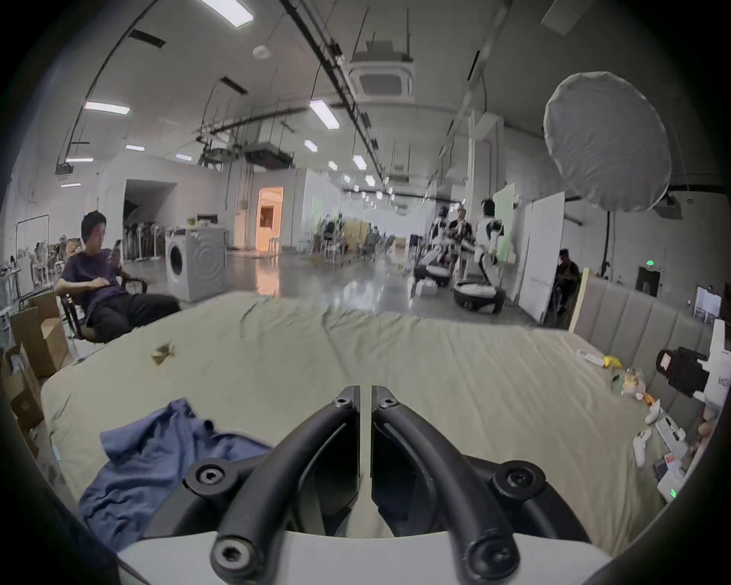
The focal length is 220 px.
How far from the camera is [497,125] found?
13.980 feet

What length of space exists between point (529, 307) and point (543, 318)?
1.562 ft

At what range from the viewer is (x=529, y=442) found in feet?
0.928

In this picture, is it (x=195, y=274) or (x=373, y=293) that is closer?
(x=195, y=274)

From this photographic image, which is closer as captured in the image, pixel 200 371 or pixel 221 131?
pixel 200 371

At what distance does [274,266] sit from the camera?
4797 millimetres

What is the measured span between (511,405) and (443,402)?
182 millimetres

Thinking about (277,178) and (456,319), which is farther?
(277,178)

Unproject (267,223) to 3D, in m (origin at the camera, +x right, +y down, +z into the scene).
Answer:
(-3.325, -2.359, 6.616)

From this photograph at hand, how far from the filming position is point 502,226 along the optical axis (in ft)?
8.008

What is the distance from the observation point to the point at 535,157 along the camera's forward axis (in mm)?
4485

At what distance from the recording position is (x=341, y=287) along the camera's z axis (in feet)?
11.529

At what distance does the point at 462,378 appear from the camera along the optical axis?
0.521 meters

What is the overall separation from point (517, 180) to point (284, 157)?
7.319 m

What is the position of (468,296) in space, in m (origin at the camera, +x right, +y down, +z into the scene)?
(1.379, 0.050, 2.729)

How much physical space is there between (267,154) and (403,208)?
4.736 metres

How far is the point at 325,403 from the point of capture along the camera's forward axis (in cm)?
40.5

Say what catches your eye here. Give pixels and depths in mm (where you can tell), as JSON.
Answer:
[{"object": "wrinkled olive-green sheet", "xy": [277, 356], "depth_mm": 548}, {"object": "washing machine", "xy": [193, 265], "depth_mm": 1803}, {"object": "person", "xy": [101, 286]}, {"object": "short-sleeved shirt", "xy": [158, 454]}]
